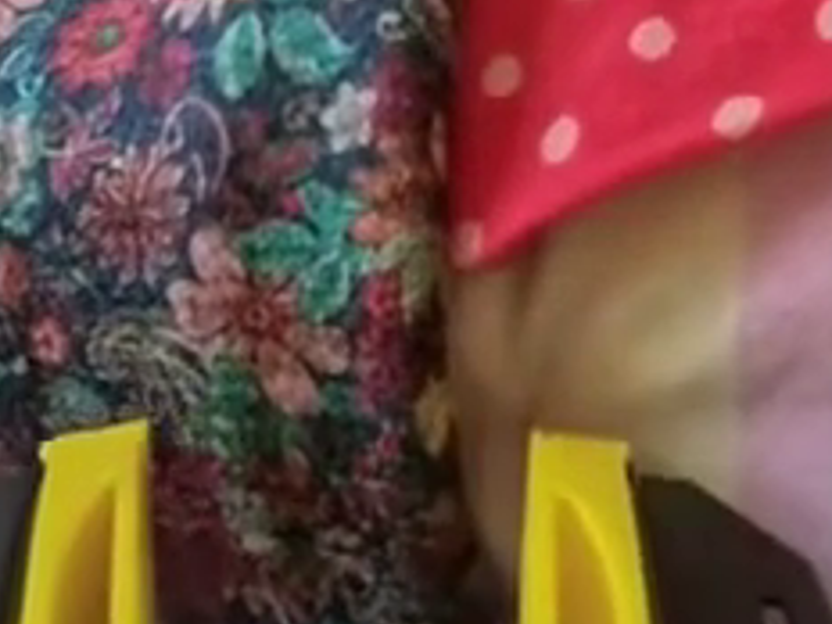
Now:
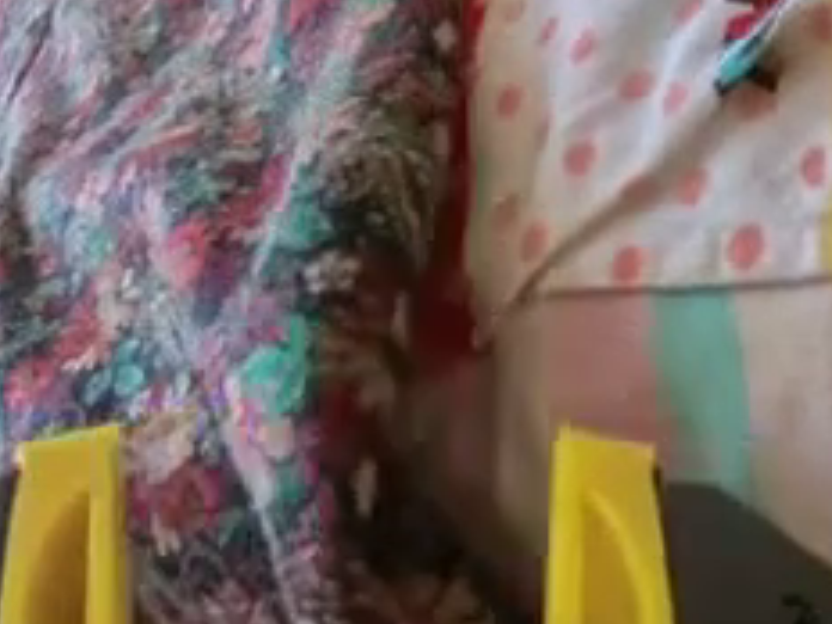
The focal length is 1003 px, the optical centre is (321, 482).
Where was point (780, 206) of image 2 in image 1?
out of view
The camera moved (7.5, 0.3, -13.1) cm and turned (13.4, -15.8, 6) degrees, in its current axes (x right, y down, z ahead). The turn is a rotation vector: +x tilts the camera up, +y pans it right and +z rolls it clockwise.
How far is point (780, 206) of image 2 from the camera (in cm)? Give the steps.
Match in image 1: out of view, so can't triangulate
Depth by eye: about 18.1 cm
